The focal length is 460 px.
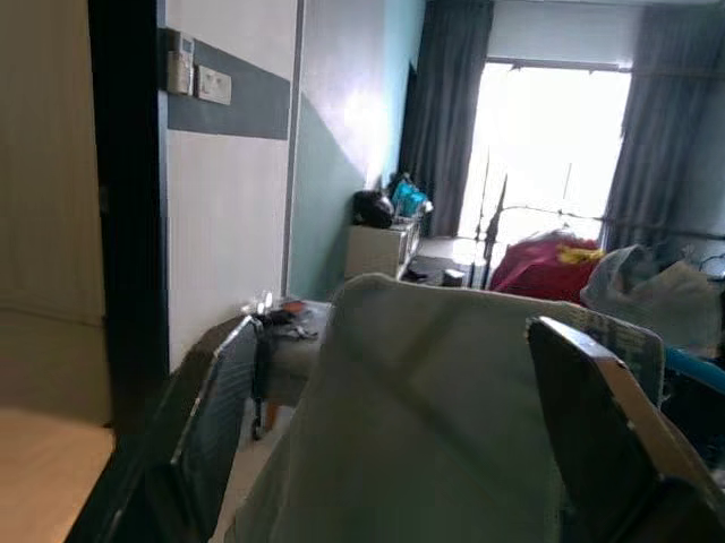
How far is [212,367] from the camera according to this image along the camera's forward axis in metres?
0.081

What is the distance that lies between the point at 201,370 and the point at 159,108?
3.624 ft

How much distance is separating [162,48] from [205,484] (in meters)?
1.138

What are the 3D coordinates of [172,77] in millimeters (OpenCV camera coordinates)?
(-426, -427, 1015)

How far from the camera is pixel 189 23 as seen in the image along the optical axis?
3.487 ft

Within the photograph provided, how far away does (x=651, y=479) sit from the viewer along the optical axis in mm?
66

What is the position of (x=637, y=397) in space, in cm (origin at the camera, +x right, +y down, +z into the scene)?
(4.5, 2.1, 7.6)

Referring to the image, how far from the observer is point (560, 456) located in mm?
92

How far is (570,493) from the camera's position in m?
0.086

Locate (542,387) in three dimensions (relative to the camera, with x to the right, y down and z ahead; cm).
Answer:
(3.8, 2.6, 10.1)

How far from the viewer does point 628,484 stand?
0.071m

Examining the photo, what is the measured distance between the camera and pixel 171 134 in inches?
42.77

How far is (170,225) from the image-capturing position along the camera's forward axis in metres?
1.146

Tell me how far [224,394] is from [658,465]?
7.0cm

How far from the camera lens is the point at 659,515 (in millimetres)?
67
